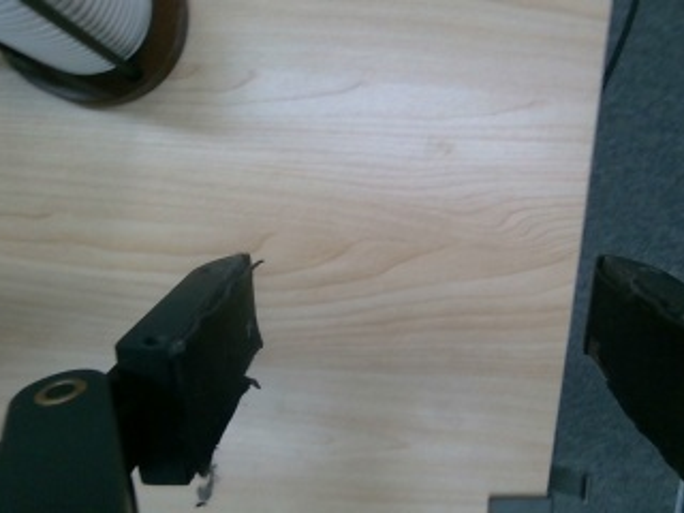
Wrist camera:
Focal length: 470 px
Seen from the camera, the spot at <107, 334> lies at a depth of 30.2 cm.
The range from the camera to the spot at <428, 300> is 29.3 cm.
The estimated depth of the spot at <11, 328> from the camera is 30.4 cm.
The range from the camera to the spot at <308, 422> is 30.4 cm.
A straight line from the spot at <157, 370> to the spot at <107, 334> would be 26.5 cm long.
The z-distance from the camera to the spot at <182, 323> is 7.2 cm.
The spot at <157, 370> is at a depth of 6.7 cm.
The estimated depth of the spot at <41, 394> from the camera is 6.5 cm.
